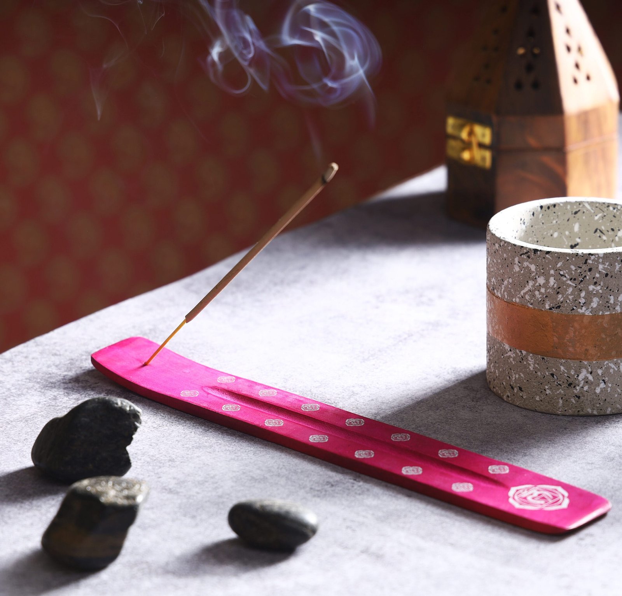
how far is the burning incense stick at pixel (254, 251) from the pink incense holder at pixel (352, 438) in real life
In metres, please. 0.104 m
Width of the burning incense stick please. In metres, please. 0.004 m
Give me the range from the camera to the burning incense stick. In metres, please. 0.633 m
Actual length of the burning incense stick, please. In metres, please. 0.128 m
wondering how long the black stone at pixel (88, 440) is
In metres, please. 0.048 m
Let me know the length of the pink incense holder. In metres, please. 0.230 m
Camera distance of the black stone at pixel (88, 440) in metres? 0.558 m
